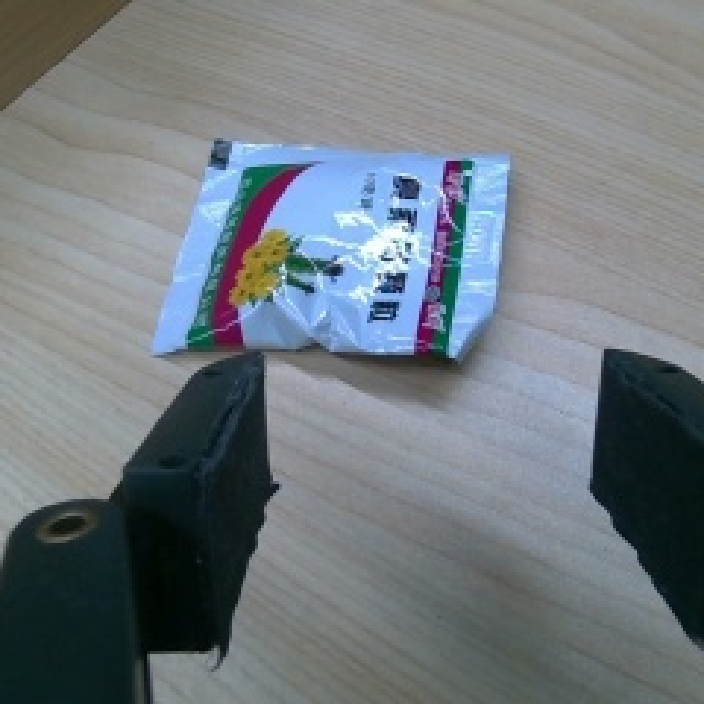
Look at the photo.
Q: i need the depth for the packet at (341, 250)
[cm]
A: In this image, the depth of the packet at (341, 250) is roughly 15.4 centimeters.
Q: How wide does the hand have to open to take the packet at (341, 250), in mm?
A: To grasp the packet at (341, 250), the gripper must open about 80 millimeters.
